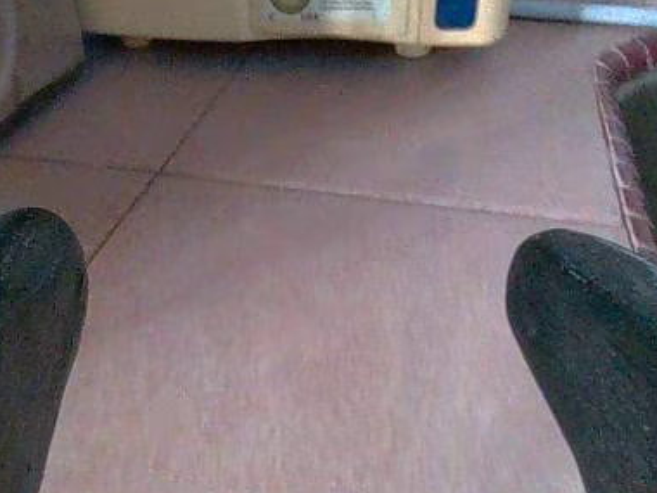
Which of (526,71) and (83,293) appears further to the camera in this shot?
(526,71)

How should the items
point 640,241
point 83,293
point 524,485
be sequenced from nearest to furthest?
point 83,293
point 524,485
point 640,241

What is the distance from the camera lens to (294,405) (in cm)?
19.3

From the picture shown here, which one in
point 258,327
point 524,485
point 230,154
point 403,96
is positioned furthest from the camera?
point 403,96

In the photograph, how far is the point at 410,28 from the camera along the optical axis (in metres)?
0.330

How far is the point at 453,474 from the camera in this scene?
6.95 inches

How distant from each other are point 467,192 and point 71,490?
0.178 metres

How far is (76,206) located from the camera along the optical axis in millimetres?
267

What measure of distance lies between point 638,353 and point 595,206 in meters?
0.207

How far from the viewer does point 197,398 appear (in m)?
0.194

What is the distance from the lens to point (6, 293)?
0.246 feet

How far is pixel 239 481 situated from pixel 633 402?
0.391ft

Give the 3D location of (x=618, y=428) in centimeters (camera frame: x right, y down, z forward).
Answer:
(3.2, 2.0, 8.0)

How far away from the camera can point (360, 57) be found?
14.66 inches

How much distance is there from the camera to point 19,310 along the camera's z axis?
7.4 cm

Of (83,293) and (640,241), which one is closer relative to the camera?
(83,293)

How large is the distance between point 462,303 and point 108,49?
0.851ft

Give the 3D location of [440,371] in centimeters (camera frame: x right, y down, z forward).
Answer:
(3.2, 3.6, 20.4)

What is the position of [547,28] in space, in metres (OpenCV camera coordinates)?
(0.124, -0.124, 0.404)

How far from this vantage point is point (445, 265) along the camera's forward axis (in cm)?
24.2
